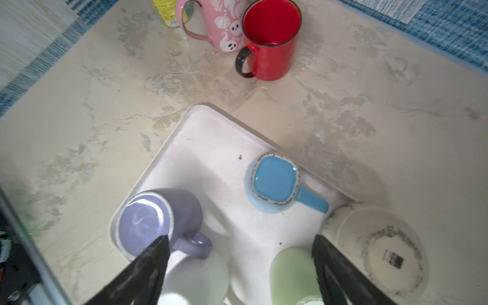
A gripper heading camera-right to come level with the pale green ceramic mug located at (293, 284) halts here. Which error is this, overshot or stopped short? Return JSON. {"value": "stopped short"}
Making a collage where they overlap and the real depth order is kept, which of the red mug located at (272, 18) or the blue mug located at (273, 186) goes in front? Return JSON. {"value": "the blue mug"}
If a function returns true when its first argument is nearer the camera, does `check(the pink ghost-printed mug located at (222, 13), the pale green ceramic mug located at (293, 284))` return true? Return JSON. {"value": "no"}
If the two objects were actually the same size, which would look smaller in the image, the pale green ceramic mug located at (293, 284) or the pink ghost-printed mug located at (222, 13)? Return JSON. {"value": "the pink ghost-printed mug"}
